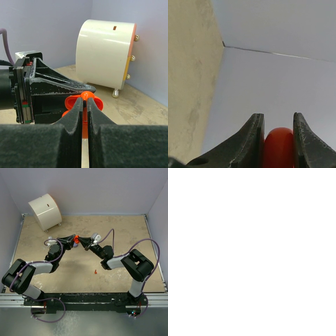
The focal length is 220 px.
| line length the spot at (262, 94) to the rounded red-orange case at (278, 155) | 71.4 cm. |
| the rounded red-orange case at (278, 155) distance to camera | 12.7 cm. |
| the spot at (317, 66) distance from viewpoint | 87.8 cm. |
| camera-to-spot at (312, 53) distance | 85.2 cm. |
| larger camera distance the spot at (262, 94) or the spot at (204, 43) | The spot at (262, 94). |
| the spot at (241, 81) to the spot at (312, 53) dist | 29.4 cm. |
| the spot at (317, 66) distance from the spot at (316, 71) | 1.9 cm. |
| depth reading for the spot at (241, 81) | 86.1 cm. |
